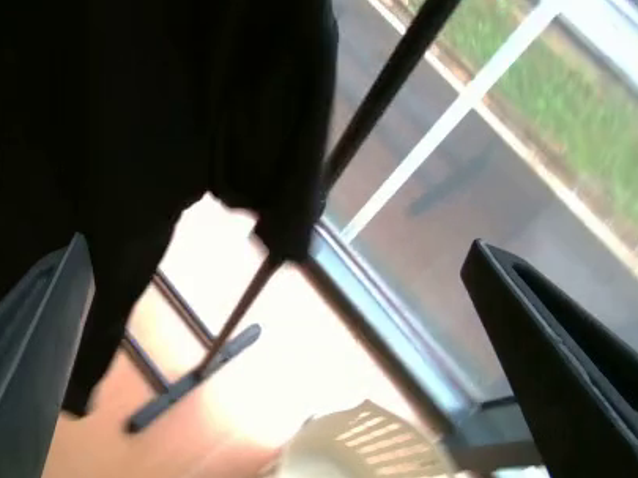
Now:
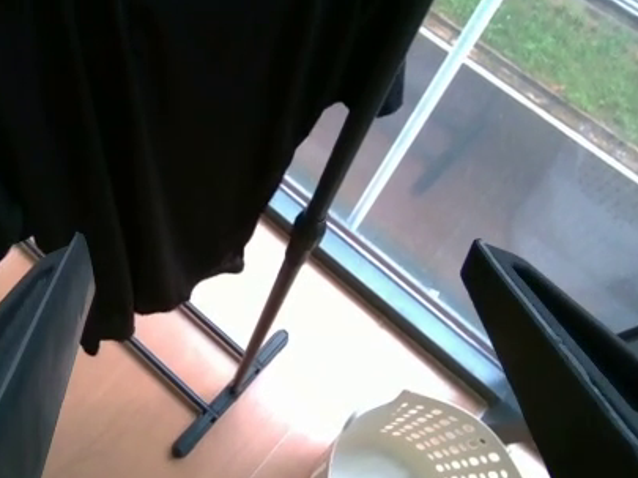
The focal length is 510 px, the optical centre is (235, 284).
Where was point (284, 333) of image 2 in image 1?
[257, 328]
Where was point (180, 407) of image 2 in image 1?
[142, 383]
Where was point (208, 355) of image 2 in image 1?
[180, 337]
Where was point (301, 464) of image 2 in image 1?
[252, 457]
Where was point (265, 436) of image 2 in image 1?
[222, 424]
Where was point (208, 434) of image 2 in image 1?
[165, 414]
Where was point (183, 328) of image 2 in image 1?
[158, 307]
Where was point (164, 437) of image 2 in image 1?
[121, 411]
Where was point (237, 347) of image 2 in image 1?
[208, 334]
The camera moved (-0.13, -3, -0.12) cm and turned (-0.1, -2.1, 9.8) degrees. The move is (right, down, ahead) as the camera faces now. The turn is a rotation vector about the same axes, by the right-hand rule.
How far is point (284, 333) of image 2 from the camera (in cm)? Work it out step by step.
Match in image 1: (257, 328)
Lens distortion: small
Without the rotation = (257, 328) rotated by (0.1, 2.1, -9.8) degrees = (283, 321)
Shift in y = 321 − 333 = -12 px
Pixels from centre = 321 − 284 = 37 px
Depth = (focal length × move down − pixels from centre × move ahead) / shift = (510 × (-3) − 37 × (-0.12)) / (-12) = (-1530 − (-4.44)) / (-12) = -1525.56 / (-12) = 127.1 cm
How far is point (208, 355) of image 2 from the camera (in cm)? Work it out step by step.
Match in image 1: (180, 337)
Lens distortion: small
Without the rotation = (180, 337) rotated by (0.1, 2.1, -9.8) degrees = (208, 343)
Shift in y = 343 − 355 = -12 px
Pixels from centre = 343 − 284 = 59 px
Depth = (focal length × move down − pixels from centre × move ahead) / shift = (510 × (-3) − 59 × (-0.12)) / (-12) = (-1530 − (-7.08)) / (-12) = -1522.92 / (-12) = 126.9 cm
